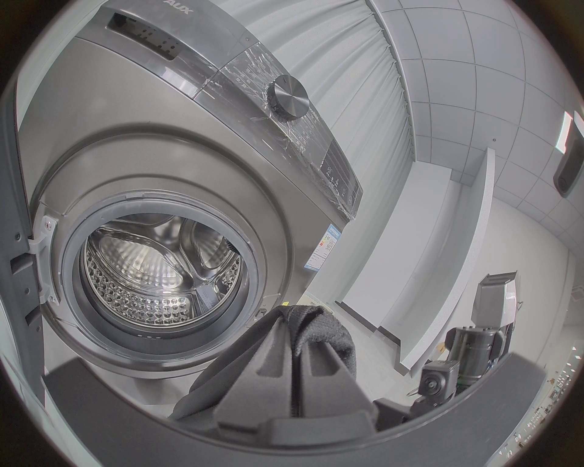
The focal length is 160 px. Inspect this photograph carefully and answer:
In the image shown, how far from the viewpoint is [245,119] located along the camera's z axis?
15.2 centimetres

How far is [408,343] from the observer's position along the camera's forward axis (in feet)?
4.36

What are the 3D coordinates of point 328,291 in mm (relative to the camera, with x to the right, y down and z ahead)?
(454, 731, 1880)

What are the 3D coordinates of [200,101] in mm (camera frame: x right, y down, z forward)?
(-93, -134, 117)

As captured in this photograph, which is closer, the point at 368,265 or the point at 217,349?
the point at 217,349

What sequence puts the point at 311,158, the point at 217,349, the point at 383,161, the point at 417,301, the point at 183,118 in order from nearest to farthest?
the point at 183,118
the point at 311,158
the point at 217,349
the point at 383,161
the point at 417,301

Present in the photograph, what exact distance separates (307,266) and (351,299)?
2265 mm

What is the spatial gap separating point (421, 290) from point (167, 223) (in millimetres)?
2840

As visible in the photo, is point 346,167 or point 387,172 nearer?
point 346,167

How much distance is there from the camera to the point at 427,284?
5.959 feet

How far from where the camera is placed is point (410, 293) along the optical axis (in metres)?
1.93

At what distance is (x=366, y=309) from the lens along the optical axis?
80.78 inches

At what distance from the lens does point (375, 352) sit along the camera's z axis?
4.339 feet

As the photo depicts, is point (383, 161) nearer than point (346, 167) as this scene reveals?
No

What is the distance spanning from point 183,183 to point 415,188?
10.105 ft

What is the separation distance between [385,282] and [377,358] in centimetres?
109.2

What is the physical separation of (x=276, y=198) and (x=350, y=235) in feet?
4.93

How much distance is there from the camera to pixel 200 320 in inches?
12.33

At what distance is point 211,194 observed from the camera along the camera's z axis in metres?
0.18

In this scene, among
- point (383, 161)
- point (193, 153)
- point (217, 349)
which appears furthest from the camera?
point (383, 161)

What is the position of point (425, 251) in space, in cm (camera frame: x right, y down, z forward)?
(202.6, 27.6, 193.5)

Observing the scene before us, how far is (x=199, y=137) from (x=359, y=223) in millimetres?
1705

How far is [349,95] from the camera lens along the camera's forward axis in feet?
2.78
